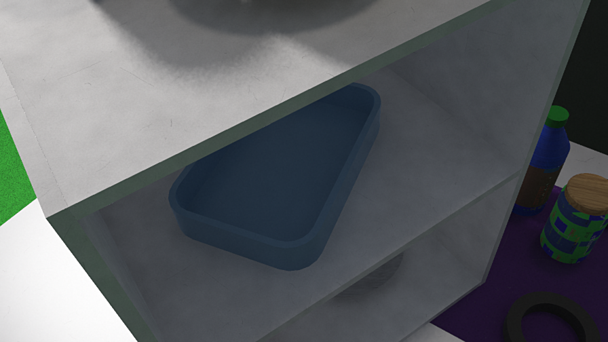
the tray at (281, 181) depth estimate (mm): 552
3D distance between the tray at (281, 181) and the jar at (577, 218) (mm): 392
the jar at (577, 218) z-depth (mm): 668
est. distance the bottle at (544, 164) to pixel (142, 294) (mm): 542
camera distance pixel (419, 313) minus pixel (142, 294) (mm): 219
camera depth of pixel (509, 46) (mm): 482
